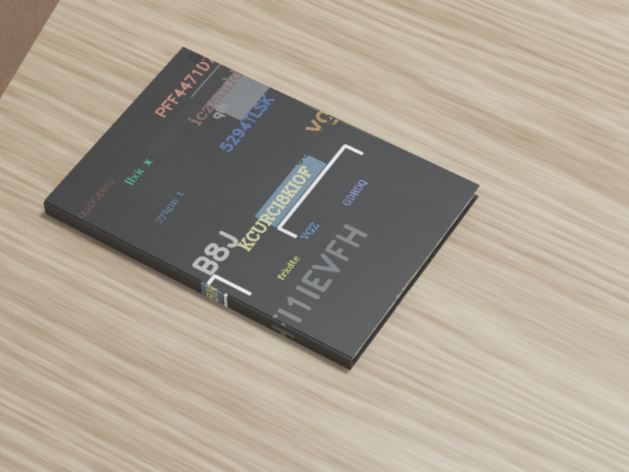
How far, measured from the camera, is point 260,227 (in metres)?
1.03

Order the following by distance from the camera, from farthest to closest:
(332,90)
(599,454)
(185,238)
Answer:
(332,90), (185,238), (599,454)

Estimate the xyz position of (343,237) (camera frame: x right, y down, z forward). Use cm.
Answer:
(1.5, 0.1, 102.6)

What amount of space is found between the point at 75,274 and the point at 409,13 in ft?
0.82

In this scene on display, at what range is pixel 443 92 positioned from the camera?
1099mm

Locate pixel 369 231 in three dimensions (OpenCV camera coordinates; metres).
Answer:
(0.028, -0.002, 1.028)

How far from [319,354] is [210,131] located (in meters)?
0.15

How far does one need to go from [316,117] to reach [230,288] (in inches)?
4.70

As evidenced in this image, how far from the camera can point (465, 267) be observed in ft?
3.37

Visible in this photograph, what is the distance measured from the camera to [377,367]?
99.0 cm

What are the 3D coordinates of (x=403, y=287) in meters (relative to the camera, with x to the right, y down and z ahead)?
(0.044, 0.026, 1.007)

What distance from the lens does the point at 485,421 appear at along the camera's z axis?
0.97 m

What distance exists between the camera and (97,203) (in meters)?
1.04

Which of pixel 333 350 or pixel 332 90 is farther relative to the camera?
pixel 332 90

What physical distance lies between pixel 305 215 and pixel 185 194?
0.209 feet

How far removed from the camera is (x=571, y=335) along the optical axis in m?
1.00

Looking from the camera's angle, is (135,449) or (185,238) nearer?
(135,449)

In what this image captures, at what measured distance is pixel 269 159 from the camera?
1.06 m

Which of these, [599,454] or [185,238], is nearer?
[599,454]

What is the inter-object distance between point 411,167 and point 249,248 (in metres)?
0.10

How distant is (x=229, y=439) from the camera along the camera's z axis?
96.6 cm

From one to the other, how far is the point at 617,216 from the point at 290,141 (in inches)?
6.87

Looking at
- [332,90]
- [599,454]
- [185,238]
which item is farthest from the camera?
[332,90]
